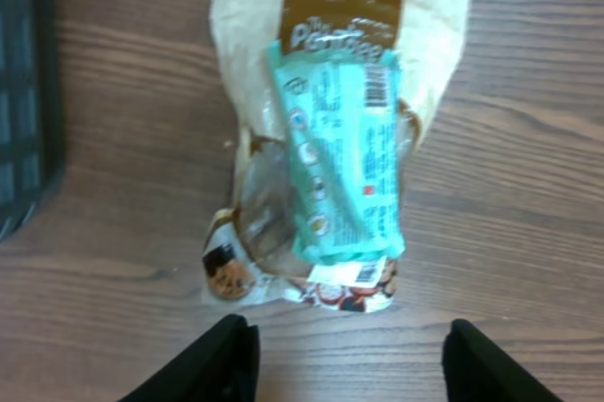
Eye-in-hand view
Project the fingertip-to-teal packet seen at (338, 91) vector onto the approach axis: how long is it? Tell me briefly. Around 15.5 centimetres to go.
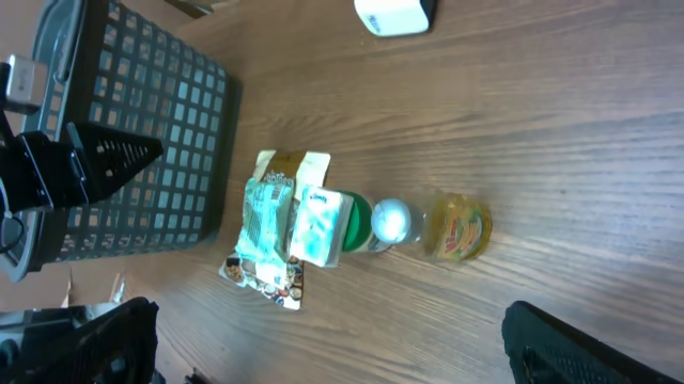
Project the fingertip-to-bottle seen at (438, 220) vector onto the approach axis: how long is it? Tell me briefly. Around 15.4 centimetres to go.
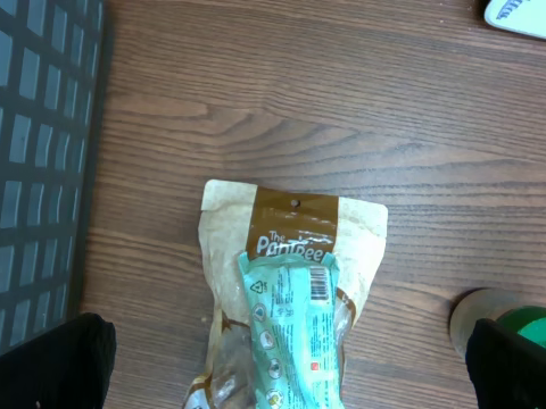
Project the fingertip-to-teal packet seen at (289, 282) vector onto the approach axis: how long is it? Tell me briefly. Around 14.4 centimetres to go.
